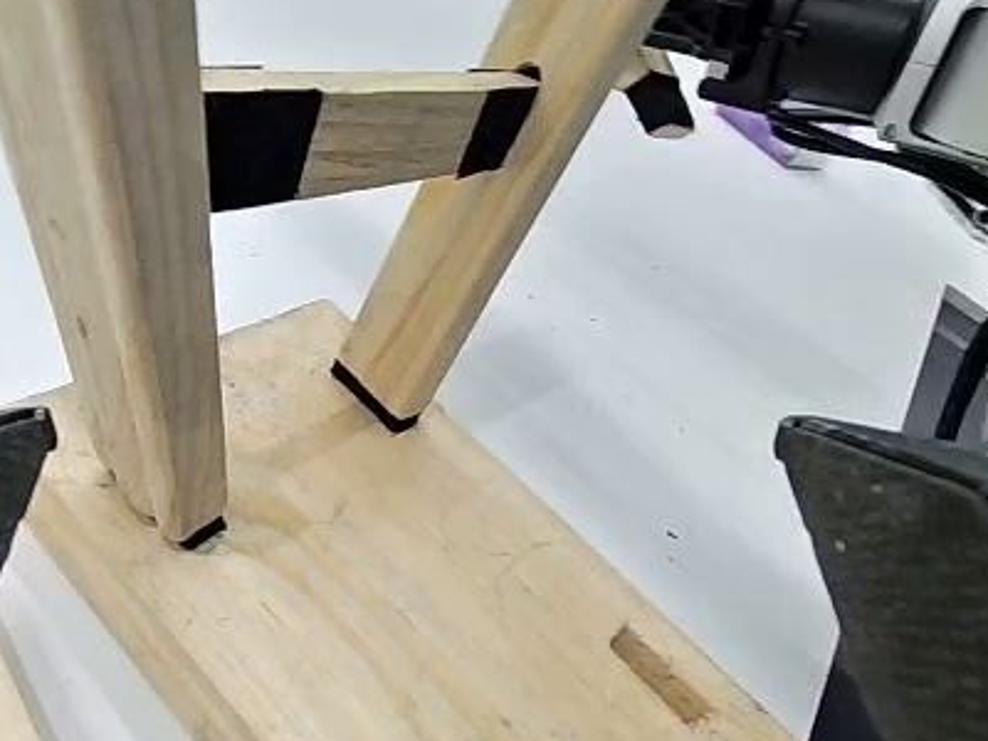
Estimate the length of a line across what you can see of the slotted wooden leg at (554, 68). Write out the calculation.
Actual size ~ 3.5 cm
Opposite edges: (497, 35), (603, 97)
Apparent size = sqrt((603 - 497)**2 + (97 - 35)**2) = 123 px
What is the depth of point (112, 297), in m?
0.126
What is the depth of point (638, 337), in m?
0.436
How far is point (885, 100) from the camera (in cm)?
28.2
